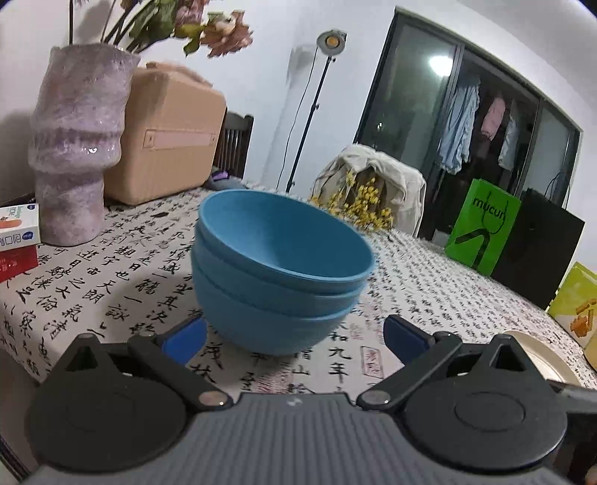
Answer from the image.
- farther of the point at (407, 281) and the point at (73, 285): the point at (407, 281)
- farther of the point at (251, 112) and the point at (189, 155): the point at (251, 112)
- farther of the point at (344, 351) and the point at (517, 232): the point at (517, 232)
- the point at (289, 16) camera distance: 1206 millimetres
- true distance the point at (251, 112) to the point at (517, 232): 1334 millimetres
- measured distance the point at (344, 351) to the point at (407, 281): 291 millimetres
